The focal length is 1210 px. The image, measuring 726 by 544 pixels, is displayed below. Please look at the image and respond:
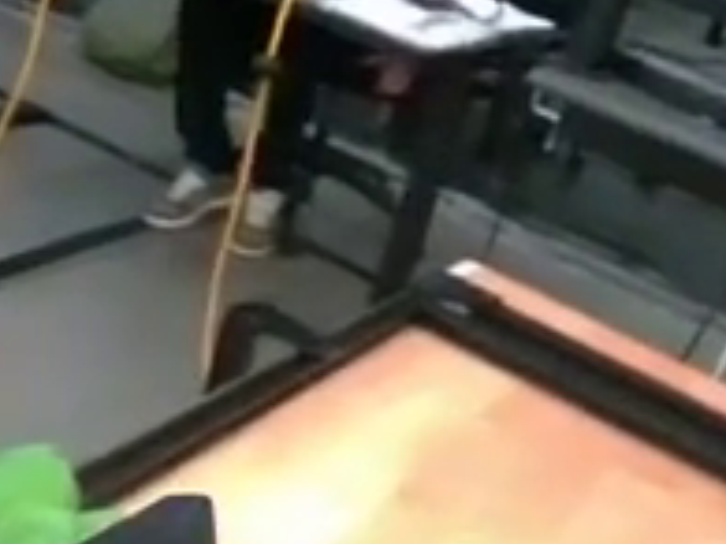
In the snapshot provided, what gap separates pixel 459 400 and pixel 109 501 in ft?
1.02

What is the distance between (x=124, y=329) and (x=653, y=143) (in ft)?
5.44

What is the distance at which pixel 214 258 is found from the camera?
3122mm

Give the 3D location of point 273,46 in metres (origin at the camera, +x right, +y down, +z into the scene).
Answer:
(-0.162, -0.414, 2.264)

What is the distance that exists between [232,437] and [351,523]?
97 mm

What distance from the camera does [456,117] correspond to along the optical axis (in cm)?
261.2

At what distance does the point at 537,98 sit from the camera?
131.0 centimetres

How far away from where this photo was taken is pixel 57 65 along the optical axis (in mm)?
4106

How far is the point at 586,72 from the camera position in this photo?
1.32m

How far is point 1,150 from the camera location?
131.59 inches

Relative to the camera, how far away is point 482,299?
1016 mm

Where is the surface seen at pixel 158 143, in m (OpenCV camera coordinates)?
(-0.621, -0.389, 3.749)

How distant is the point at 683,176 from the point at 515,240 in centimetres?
236.3

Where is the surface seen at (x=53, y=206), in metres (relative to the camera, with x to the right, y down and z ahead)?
(-0.784, -0.163, 3.126)

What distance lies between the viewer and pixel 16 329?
2.54m

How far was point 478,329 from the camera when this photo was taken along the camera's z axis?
969mm
